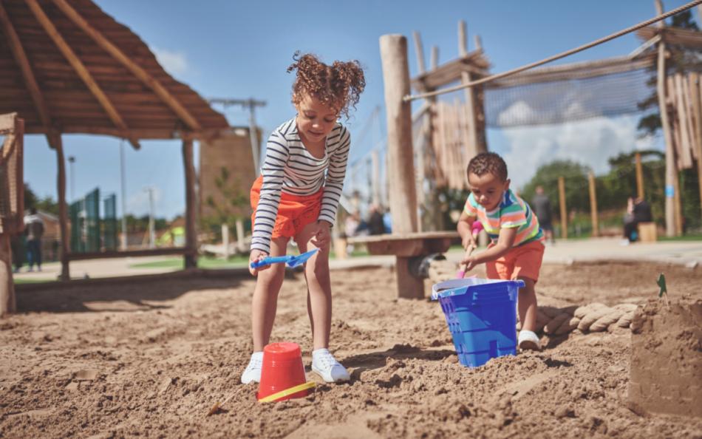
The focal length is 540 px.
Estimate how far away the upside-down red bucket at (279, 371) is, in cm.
202.9
